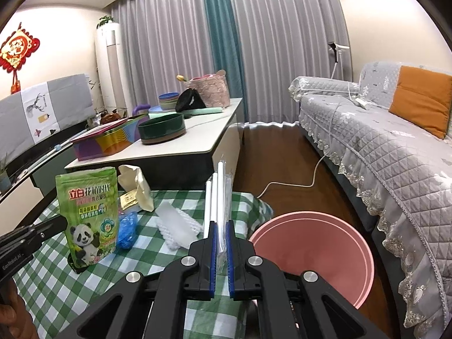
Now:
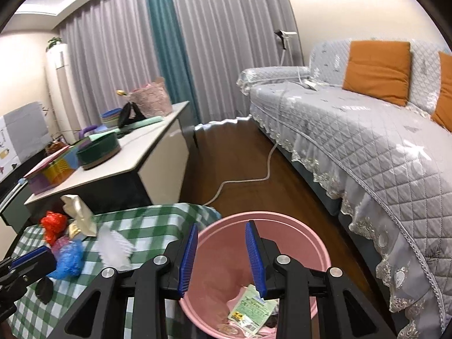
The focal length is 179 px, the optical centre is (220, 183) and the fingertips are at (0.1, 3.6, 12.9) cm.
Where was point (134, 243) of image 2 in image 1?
[202, 223]
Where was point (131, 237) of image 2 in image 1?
[196, 218]
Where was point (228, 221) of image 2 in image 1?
[287, 217]
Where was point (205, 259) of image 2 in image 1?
[263, 250]
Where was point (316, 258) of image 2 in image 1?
[361, 262]
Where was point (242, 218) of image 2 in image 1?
[300, 216]
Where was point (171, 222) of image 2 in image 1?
[241, 209]
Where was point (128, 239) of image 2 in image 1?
[195, 219]
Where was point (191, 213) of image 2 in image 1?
[256, 204]
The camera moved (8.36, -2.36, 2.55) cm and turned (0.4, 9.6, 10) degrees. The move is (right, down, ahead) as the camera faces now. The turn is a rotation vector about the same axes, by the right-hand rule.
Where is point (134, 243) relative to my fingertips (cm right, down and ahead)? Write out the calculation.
Same point in image 1: (202, 223)
Lens distortion: too large to triangulate
Depth: about 28.9 cm
Right of the camera: about -15.9 cm
Down from the camera: about 11.0 cm
Offset = (right, down, depth) - fingertips = (-15.9, 11.0, 28.9) - (0.1, 3.6, 12.9) = (-16.0, 7.4, 16.0) cm
Between the fingers? no
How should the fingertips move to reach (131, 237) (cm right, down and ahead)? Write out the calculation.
Same point in image 1: (196, 218)
Lens distortion: too large to triangulate
Depth: about 30.3 cm
Right of the camera: about -17.4 cm
Down from the camera: about 10.4 cm
Offset = (right, down, depth) - fingertips = (-17.4, 10.4, 30.3) - (0.1, 3.6, 12.9) = (-17.5, 6.8, 17.4) cm
Between the fingers? no
